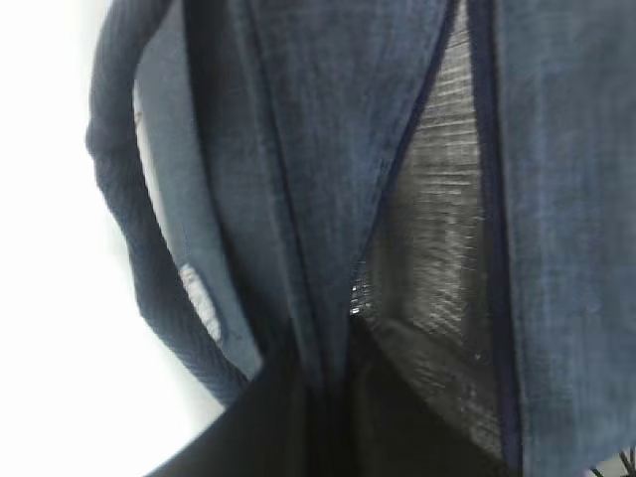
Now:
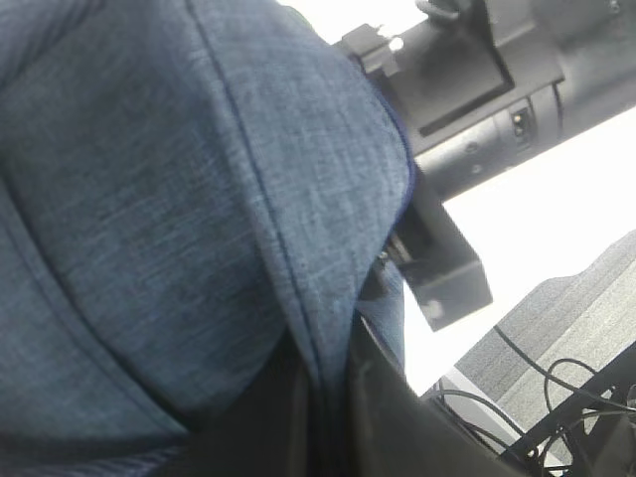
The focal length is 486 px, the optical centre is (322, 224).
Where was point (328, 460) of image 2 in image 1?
moved
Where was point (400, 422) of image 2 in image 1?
on the gripper
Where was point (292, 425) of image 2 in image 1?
on the gripper
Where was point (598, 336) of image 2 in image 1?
out of view
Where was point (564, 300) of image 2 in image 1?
out of view
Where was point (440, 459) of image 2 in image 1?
on the gripper
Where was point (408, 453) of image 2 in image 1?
on the gripper
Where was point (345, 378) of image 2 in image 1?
on the gripper
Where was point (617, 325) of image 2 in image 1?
out of view
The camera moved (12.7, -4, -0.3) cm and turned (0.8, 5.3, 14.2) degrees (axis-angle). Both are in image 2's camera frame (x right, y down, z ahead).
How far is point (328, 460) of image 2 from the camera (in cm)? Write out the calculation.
In image 1: it moved, so can't triangulate
Estimated depth ≈ 9.1 cm
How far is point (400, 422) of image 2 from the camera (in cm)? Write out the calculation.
In image 1: it moves with the camera, so can't triangulate
Estimated depth ≈ 7.5 cm
